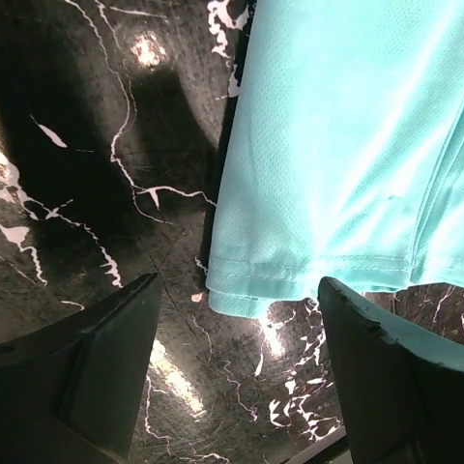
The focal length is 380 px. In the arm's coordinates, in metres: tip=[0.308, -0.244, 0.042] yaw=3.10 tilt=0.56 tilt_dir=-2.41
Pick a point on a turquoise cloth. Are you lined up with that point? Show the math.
Turquoise cloth: pixel (390, 159)
Where the gripper would land: (220, 258)
Error right in the image ≈ 0.086 m
Error up in the image ≈ 0.038 m
Image right, in the arm's axes = (cos(yaw), sin(yaw)) = (cos(3.10), sin(3.10)) = (-0.999, 0.042)
Image up, in the arm's axes = (-sin(yaw), cos(yaw)) = (-0.042, -0.999)
Move = error right · image right + error up · image up = 0.086 · (-0.999, 0.042) + 0.038 · (-0.042, -0.999) = (-0.088, -0.034) m
New position = tip + move = (0.308, -0.244) + (-0.088, -0.034) = (0.220, -0.278) m
Length of the move = √((-0.088)² + (-0.034)²) = 0.094 m
Lined up (within 0.02 m)? 0.094 ≥ 0.02, so no
